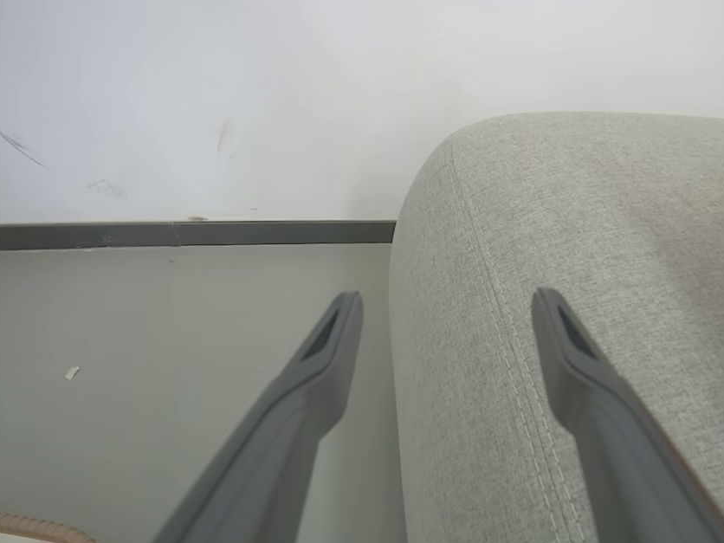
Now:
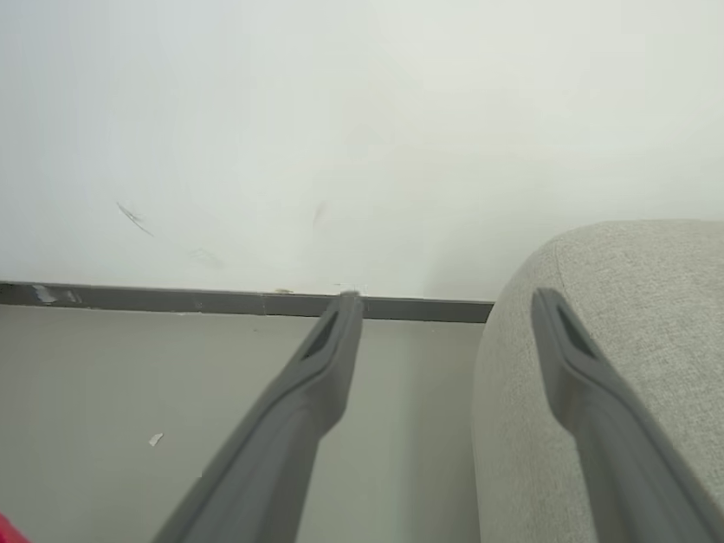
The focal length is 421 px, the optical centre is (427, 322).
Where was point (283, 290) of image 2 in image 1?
[197, 218]
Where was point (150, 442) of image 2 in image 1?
[66, 381]
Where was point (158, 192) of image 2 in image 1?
[39, 112]
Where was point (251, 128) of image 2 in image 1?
[136, 32]
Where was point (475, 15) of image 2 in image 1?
out of view
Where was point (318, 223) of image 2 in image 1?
[225, 141]
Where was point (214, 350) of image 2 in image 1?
[128, 286]
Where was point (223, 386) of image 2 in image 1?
[140, 321]
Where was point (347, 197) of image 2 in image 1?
[253, 110]
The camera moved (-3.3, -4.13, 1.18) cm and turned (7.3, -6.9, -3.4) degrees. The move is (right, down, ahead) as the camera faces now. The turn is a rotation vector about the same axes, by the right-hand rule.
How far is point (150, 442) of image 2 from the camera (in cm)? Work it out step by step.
Match in image 1: (66, 381)
Lens distortion: too large to triangulate
Depth by eye ~ 54.0 cm
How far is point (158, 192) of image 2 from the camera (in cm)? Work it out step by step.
Match in image 1: (39, 112)
Lens distortion: too large to triangulate
Depth by eye ~ 58.4 cm
